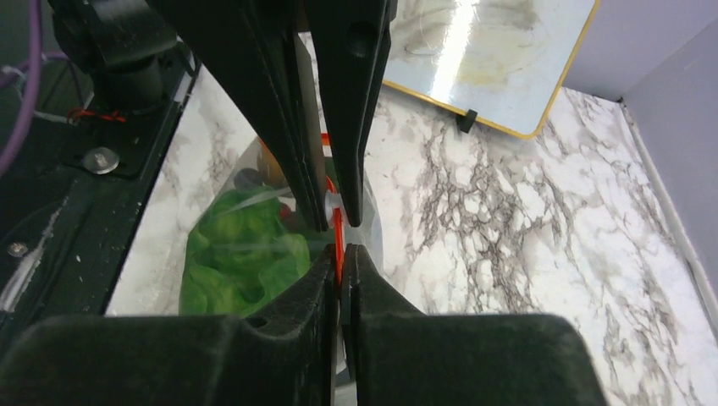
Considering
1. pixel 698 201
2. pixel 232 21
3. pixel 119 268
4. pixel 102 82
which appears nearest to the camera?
pixel 232 21

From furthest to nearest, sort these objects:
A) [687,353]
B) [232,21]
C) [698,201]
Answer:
1. [698,201]
2. [687,353]
3. [232,21]

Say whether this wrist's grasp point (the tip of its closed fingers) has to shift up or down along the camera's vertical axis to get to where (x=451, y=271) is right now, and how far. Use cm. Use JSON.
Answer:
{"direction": "down", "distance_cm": 5.5}

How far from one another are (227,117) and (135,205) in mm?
141

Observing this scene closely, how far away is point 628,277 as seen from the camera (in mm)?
484

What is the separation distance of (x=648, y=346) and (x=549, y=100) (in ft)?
1.095

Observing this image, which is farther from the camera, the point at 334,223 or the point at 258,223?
the point at 258,223

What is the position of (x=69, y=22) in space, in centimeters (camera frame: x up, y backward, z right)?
(14.3, -28.2, -22.8)

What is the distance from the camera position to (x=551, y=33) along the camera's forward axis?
0.479 m

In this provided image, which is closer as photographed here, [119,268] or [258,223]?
[258,223]

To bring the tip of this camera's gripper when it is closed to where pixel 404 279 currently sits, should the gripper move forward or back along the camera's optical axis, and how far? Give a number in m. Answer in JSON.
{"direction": "forward", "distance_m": 0.242}

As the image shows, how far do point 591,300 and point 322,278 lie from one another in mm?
464

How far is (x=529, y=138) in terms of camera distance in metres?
0.514

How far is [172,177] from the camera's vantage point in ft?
1.223

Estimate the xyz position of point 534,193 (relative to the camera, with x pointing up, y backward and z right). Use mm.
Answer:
(17, -507, 240)

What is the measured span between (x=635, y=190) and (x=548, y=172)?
0.166 m

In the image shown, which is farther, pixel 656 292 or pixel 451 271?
pixel 656 292

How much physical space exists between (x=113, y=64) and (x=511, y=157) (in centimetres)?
48.3

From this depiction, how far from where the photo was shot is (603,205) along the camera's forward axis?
0.536 metres

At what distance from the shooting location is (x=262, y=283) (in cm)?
17.8

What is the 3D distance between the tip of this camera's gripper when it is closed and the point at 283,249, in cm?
4.9

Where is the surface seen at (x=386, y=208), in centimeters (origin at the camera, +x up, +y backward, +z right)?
(-0.3, -42.7, 2.9)

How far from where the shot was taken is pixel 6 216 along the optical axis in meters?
0.311

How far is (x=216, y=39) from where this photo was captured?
8.6 centimetres

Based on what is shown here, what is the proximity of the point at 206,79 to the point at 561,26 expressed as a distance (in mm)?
460

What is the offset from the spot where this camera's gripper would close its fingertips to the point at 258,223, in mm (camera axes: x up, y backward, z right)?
(8, -51, -49)

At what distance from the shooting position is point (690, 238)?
1.853 feet
